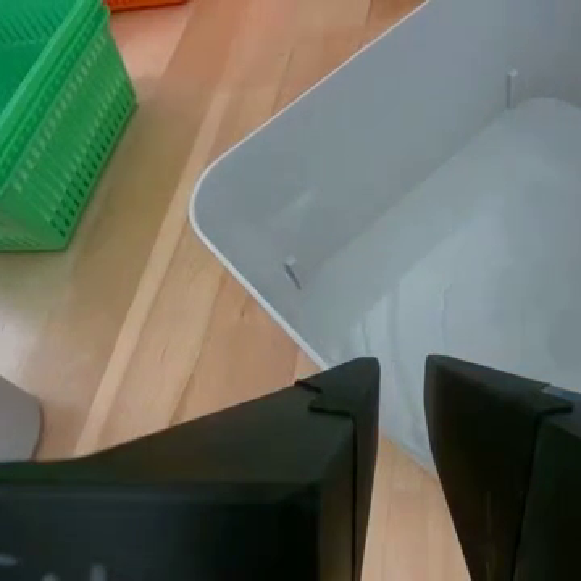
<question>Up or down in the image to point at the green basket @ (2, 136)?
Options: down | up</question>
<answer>up</answer>
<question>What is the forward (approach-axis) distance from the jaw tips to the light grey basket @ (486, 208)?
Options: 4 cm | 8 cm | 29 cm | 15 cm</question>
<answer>15 cm</answer>
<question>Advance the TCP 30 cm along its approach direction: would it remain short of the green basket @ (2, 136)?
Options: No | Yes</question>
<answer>No</answer>
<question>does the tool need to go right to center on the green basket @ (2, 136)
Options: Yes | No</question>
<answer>No</answer>
